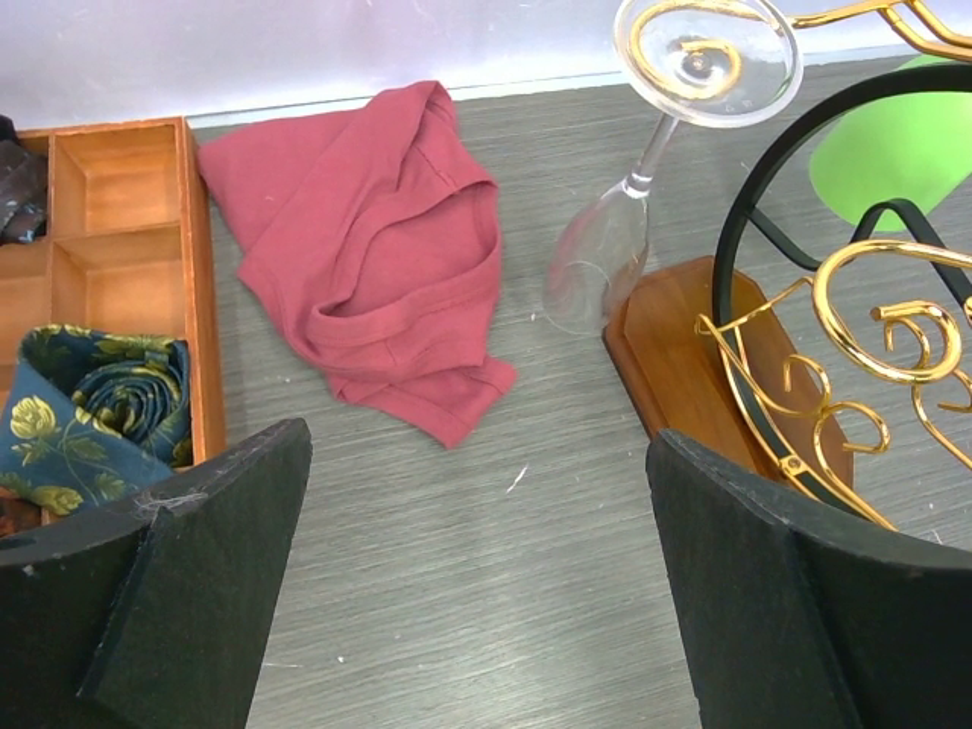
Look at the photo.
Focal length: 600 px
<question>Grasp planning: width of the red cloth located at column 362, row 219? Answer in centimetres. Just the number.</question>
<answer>18.0</answer>
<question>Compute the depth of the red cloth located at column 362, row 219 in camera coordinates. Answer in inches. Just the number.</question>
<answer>17.0</answer>
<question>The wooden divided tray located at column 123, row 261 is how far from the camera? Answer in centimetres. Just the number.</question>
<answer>42.3</answer>
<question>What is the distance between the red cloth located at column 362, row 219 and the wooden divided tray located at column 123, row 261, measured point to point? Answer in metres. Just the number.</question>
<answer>0.173</answer>
